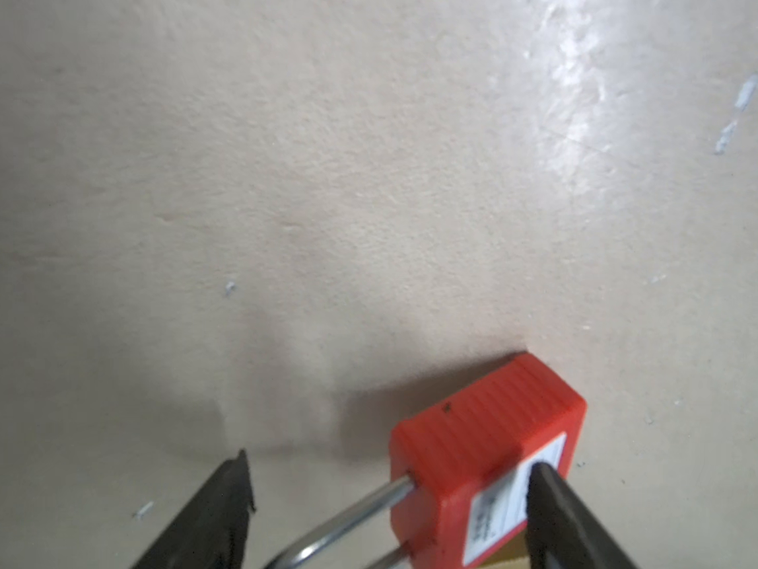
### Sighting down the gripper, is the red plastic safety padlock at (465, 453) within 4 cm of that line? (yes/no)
yes

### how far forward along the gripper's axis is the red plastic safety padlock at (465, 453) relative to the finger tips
Around 0.7 cm forward.

